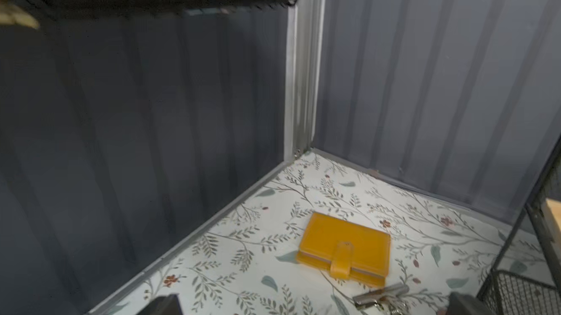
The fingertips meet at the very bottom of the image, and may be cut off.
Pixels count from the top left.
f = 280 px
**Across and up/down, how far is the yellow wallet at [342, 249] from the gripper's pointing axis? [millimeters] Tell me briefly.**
Move 39 millimeters right and 160 millimeters down.

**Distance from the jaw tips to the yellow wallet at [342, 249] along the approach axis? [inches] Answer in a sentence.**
Along the tool axis, the yellow wallet at [342, 249] sits beyond the tool tip by 7.3 inches.

